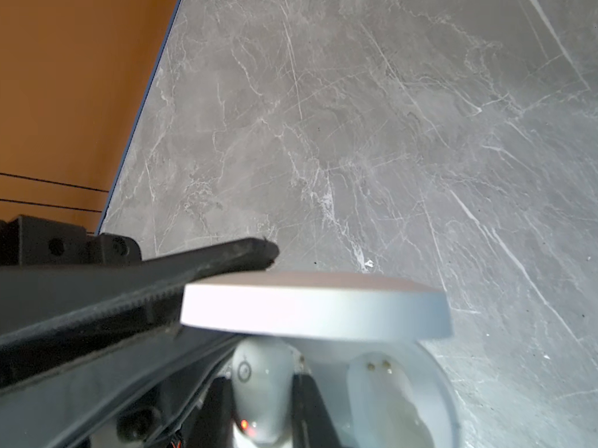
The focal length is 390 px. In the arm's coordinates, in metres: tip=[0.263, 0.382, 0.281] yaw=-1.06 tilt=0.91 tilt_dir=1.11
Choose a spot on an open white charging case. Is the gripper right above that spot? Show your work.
Open white charging case: pixel (411, 413)
Where the gripper would land: (458, 312)
Gap right in the image: about 0.029 m (measured in the arm's xy plane; from this camera angle, the point appears left of the landing spot)
Gap up in the image: about -0.005 m
Image right, in the arm's axes = (cos(yaw), sin(yaw)) = (cos(-1.06), sin(-1.06)) = (0.489, -0.872)
Image up, in the arm's axes = (-sin(yaw), cos(yaw)) = (0.872, 0.489)
Move = gap right * image right + gap up * image up = 0.029 * (0.489, -0.872) + (-0.005) * (0.872, 0.489) = (0.010, -0.028) m
Goal = tip + move = (0.263, 0.382) + (0.010, -0.028) = (0.273, 0.354) m
Length of the move = sqrt(0.010^2 + (-0.028)^2) = 0.030 m
Lined up (within 0.02 m)? 0.030 >= 0.02, so no
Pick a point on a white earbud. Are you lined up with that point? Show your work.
White earbud: pixel (260, 378)
Where the gripper would land: (458, 312)
Gap right in the image: about 0.006 m (measured in the arm's xy plane; from this camera angle, the point appears left of the landing spot)
Gap up in the image: about 0.006 m (measured in the arm's xy plane; from this camera angle, the point appears below the landing spot)
Image right, in the arm's axes = (cos(yaw), sin(yaw)) = (cos(-1.06), sin(-1.06)) = (0.489, -0.872)
Image up, in the arm's axes = (-sin(yaw), cos(yaw)) = (0.872, 0.489)
Move = gap right * image right + gap up * image up = 0.006 * (0.489, -0.872) + 0.006 * (0.872, 0.489) = (0.008, -0.002) m
Goal = tip + move = (0.263, 0.382) + (0.008, -0.002) = (0.271, 0.380) m
Length of the move = sqrt(0.008^2 + (-0.002)^2) = 0.008 m
Lined up (within 0.02 m)? 0.008 < 0.02, so yes
